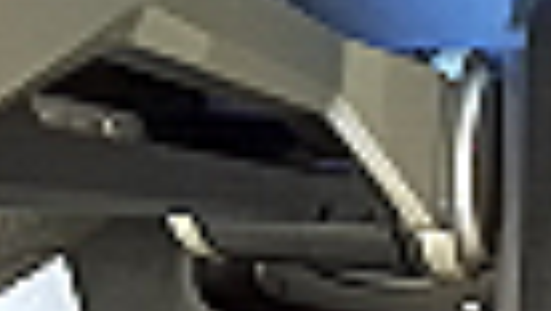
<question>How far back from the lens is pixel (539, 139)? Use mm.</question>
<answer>~366 millimeters</answer>
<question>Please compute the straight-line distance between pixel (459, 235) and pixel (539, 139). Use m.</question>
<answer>~0.073 meters</answer>
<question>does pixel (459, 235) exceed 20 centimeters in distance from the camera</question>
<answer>yes</answer>
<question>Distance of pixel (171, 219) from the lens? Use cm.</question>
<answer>~46.6 centimeters</answer>
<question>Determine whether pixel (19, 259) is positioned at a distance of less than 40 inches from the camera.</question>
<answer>yes</answer>
